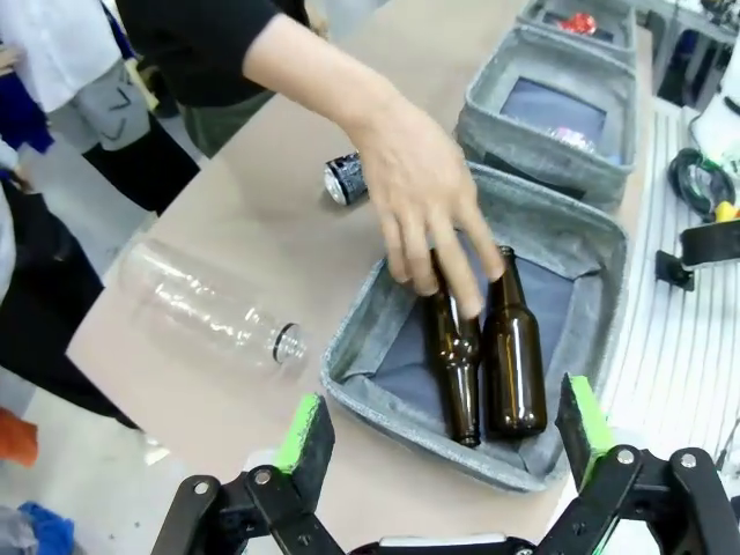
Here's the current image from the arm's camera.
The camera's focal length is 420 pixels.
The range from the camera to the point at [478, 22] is 739 millimetres.
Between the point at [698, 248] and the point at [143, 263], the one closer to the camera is the point at [143, 263].
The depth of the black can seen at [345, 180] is 481 millimetres.
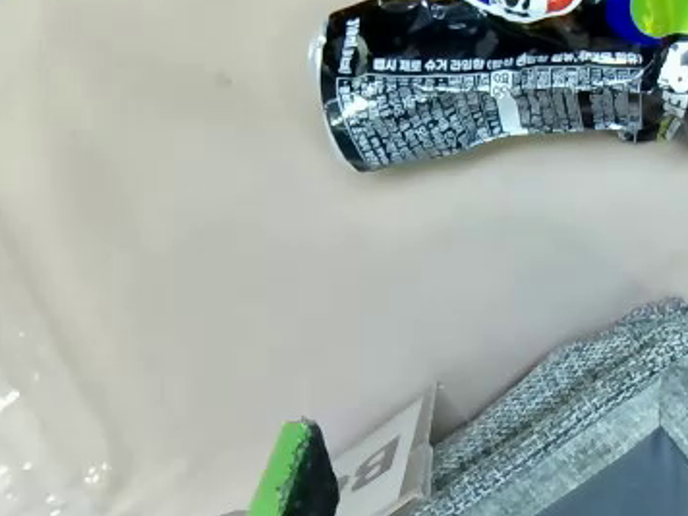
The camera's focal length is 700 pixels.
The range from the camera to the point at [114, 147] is 308 millimetres.
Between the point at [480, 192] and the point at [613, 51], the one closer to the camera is the point at [613, 51].
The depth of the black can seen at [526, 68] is 196 millimetres.
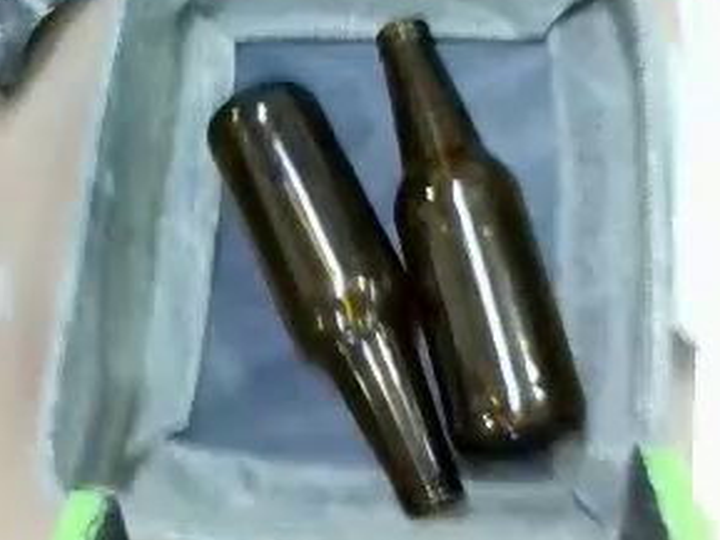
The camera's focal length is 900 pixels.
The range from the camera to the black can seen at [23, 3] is 439 millimetres.
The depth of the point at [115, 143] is 369 millimetres.
